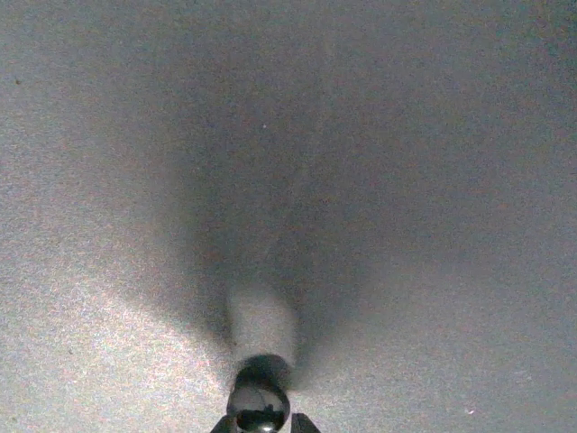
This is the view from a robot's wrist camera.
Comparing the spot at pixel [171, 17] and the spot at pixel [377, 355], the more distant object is the spot at pixel [377, 355].
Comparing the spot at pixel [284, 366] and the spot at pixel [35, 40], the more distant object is the spot at pixel [284, 366].
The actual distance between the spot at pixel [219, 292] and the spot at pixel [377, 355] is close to 5.2cm.
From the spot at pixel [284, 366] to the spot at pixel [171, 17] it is 10.1cm.
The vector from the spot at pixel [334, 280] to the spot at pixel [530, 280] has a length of 5.8cm.
